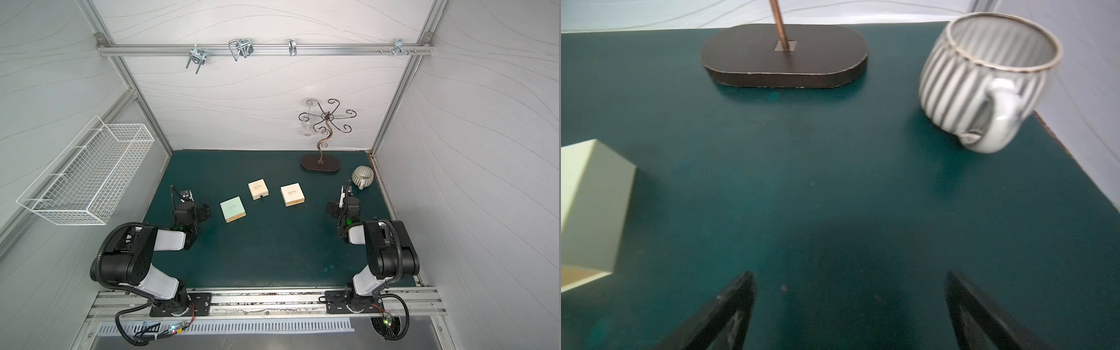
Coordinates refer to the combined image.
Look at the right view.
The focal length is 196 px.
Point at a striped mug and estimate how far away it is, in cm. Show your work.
Pixel: (985, 82)
Opposite edges: (933, 48), (1036, 105)
Apparent span = √((1036 − 933)² + (105 − 48)²) = 118 px
True span ≈ 9.8 cm
Distance from the camera = focal length × true span / apparent span = 196 × 9.8 / 118 = 16.3 cm
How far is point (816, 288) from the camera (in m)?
0.138
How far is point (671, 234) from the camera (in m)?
0.156
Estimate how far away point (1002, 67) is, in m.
0.147
